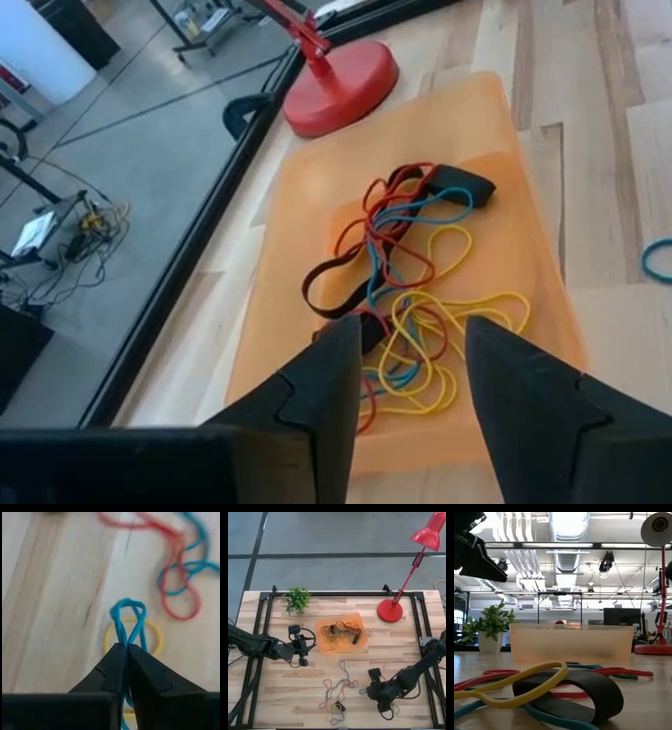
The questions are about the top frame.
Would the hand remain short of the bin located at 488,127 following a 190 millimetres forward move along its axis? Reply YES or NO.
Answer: YES
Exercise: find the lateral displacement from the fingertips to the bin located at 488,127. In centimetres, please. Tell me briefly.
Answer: Laterally, the bin located at 488,127 lies away from the gripper tips by 9 centimetres right.
